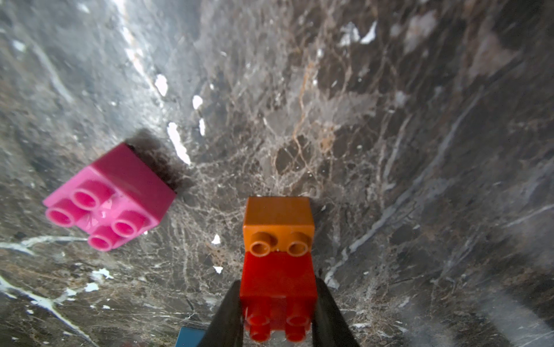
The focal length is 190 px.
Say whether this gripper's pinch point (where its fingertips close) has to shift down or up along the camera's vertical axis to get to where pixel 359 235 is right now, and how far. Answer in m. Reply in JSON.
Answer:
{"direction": "up", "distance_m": 0.019}

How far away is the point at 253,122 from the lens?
3.14 inches

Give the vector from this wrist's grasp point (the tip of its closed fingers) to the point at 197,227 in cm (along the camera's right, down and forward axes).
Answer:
(-4.5, -2.4, 1.7)

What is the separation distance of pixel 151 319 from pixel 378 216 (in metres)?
0.20

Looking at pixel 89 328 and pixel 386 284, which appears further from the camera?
pixel 89 328

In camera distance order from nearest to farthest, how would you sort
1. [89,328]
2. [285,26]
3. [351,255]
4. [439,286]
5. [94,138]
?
1. [285,26]
2. [94,138]
3. [351,255]
4. [439,286]
5. [89,328]

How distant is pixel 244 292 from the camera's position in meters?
0.08

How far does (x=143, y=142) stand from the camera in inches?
3.31

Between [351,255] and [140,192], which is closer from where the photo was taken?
[140,192]

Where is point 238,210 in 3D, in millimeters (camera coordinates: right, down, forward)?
(-19, 16, 105)

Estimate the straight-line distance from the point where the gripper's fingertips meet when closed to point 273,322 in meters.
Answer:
0.01

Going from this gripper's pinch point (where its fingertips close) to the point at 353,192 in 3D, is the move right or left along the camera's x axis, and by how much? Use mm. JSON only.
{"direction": "right", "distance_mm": 40}

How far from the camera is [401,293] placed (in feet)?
0.50

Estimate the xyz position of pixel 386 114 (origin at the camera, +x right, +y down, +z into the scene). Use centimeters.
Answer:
(4.5, -2.4, 7.8)

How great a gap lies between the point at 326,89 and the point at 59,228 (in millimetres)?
160

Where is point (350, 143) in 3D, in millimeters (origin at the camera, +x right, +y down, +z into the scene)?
(33, -14, 85)

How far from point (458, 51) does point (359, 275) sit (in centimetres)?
12.8

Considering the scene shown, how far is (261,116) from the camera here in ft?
0.26

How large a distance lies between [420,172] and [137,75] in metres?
0.13

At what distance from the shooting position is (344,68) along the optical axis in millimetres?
70

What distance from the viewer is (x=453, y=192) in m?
0.10

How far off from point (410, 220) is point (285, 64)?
0.10 m

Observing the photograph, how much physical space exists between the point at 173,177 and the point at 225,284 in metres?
0.09

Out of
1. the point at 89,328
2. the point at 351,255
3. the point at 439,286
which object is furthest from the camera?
the point at 89,328

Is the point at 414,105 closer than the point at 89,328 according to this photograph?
Yes

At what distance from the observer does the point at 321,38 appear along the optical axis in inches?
2.56

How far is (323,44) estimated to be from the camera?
66 millimetres
